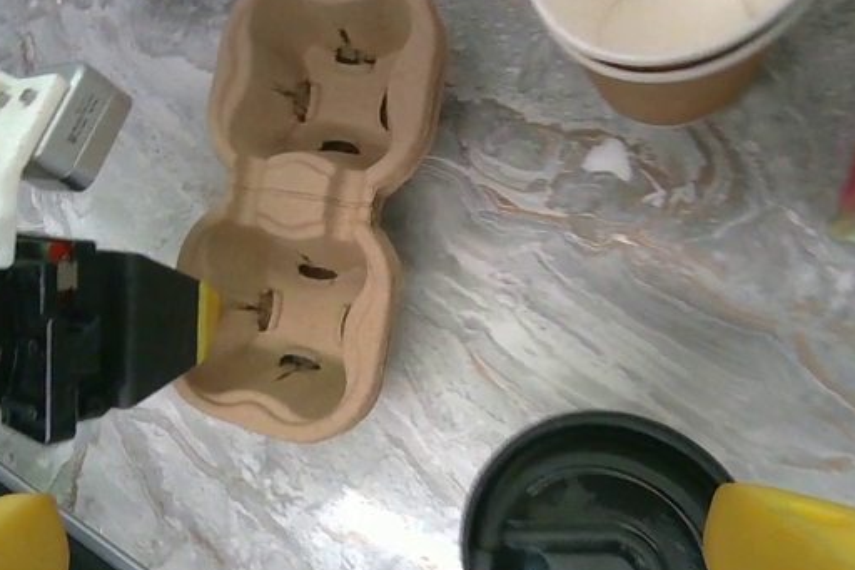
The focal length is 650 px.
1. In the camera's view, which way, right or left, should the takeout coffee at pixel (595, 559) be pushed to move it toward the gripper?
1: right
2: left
2
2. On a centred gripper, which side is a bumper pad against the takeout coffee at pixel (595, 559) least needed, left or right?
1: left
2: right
1
